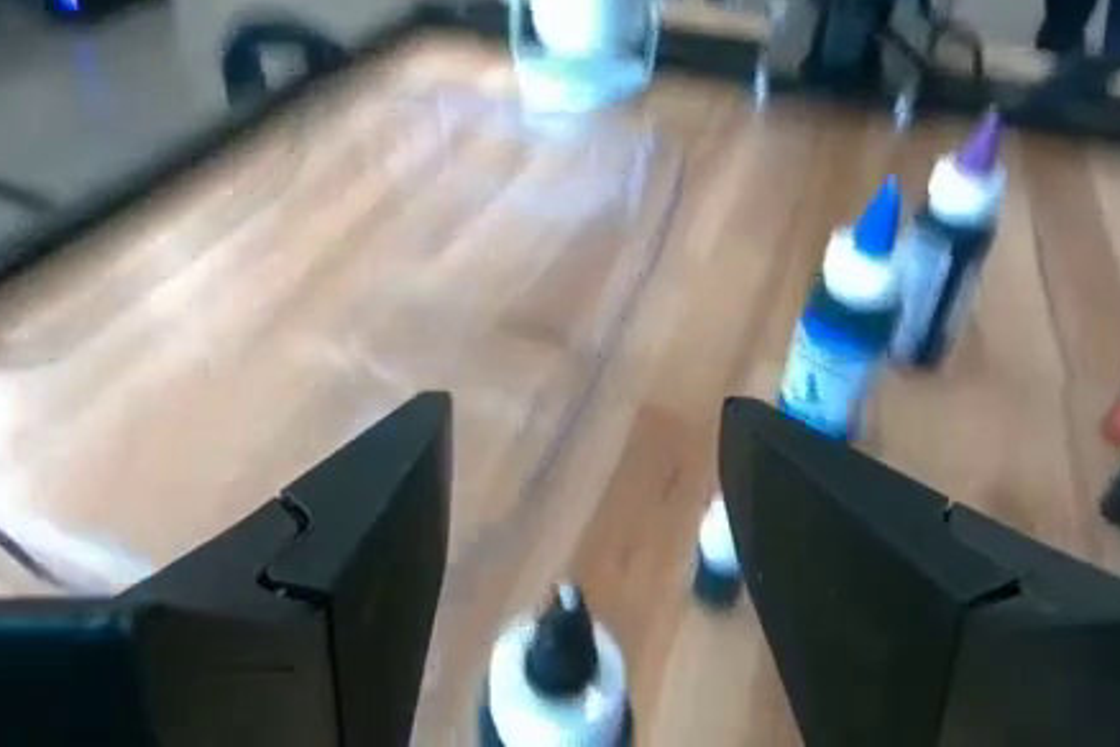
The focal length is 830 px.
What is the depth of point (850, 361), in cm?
31.2
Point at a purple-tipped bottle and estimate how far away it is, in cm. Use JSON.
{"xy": [947, 239], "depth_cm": 35.6}
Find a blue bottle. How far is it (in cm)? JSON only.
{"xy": [852, 310], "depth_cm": 30.5}
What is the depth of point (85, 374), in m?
0.378
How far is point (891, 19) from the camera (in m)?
0.621
